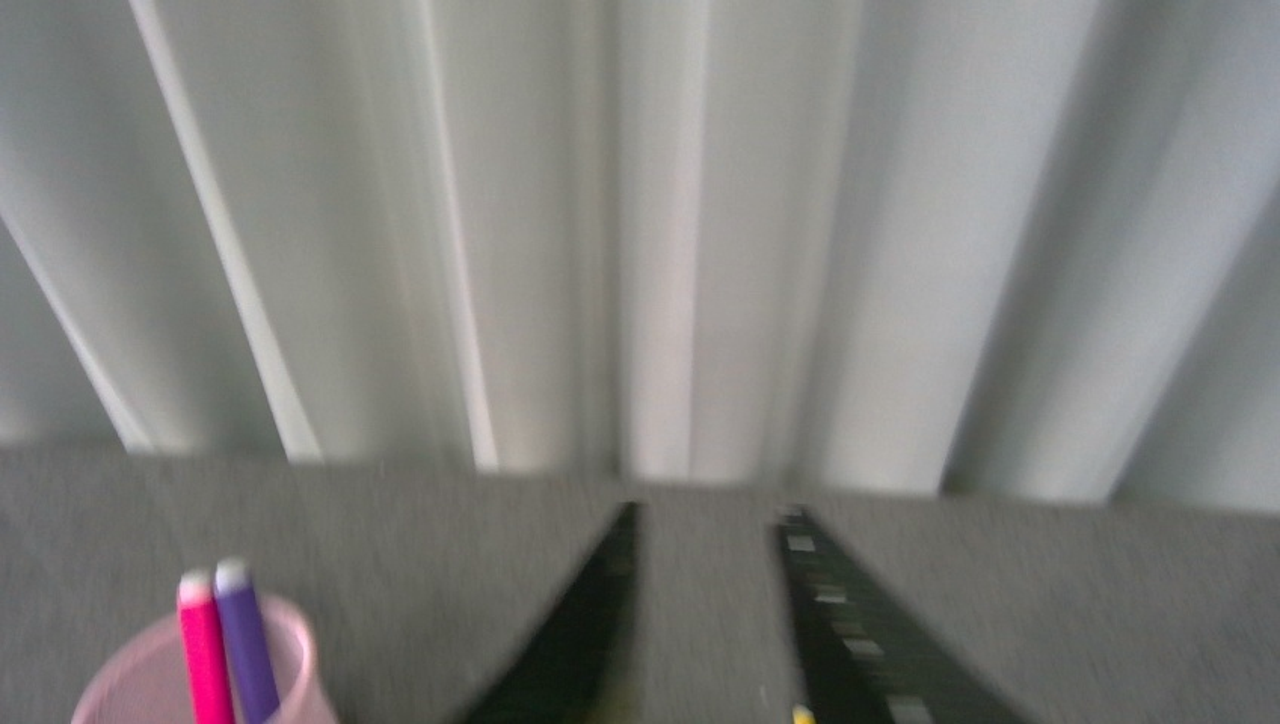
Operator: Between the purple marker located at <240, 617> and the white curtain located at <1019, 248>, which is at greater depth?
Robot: white curtain
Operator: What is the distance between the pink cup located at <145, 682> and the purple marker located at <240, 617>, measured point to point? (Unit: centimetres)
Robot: 4.7
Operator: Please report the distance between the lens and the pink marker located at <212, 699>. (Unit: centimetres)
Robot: 29.5
